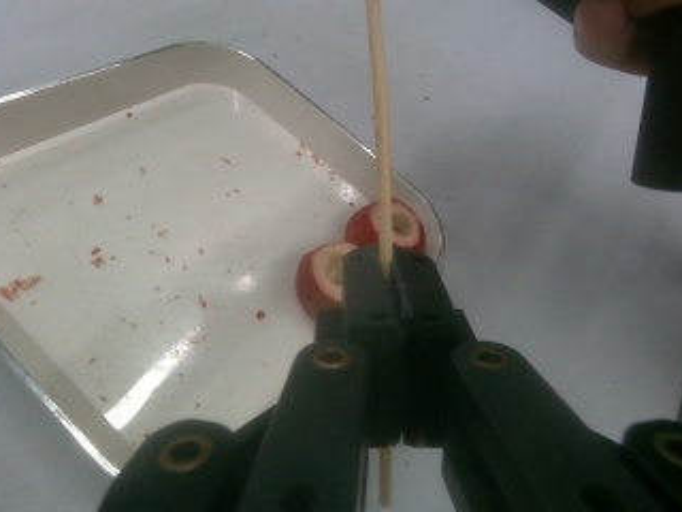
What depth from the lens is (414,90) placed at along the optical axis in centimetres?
27.7

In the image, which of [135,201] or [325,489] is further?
[135,201]

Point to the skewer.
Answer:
(378, 118)

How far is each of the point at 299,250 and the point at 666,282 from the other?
0.21 m

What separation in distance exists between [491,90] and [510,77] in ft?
0.10

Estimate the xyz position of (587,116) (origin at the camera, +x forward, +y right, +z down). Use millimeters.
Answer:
(328, 175, -99)

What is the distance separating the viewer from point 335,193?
0.680ft

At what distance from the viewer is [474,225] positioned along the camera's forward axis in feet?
0.75

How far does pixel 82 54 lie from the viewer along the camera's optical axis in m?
0.21

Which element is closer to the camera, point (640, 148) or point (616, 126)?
point (640, 148)

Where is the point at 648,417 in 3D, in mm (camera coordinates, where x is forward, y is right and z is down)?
(199, 133, 70)

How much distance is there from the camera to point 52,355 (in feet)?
0.45

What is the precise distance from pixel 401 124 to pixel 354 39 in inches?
2.94

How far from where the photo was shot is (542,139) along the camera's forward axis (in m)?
0.29

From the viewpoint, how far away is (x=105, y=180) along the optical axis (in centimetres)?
17.4

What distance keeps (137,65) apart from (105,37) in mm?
46

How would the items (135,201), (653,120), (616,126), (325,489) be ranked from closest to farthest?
(325,489), (653,120), (135,201), (616,126)

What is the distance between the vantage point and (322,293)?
156mm
